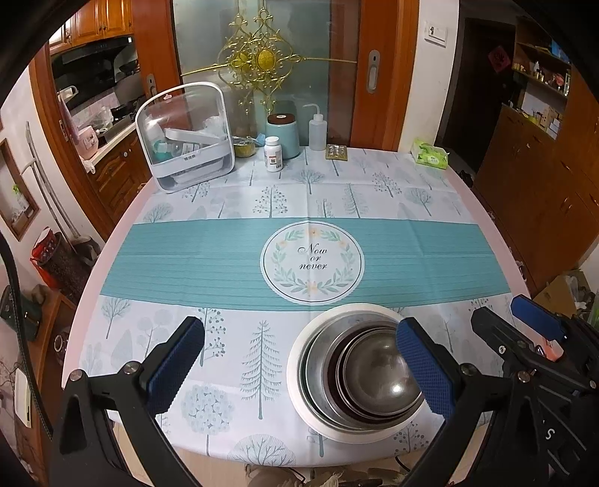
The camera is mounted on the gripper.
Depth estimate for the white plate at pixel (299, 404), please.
26.8 cm
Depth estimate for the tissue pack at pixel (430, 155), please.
68.1 cm
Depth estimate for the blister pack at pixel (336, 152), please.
71.7 cm
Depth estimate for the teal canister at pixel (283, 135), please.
62.0 cm
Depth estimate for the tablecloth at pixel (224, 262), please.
44.3 cm
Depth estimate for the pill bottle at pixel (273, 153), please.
59.5 cm
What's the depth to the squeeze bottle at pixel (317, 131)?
68.1 cm
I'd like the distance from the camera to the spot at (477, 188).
171.8 cm
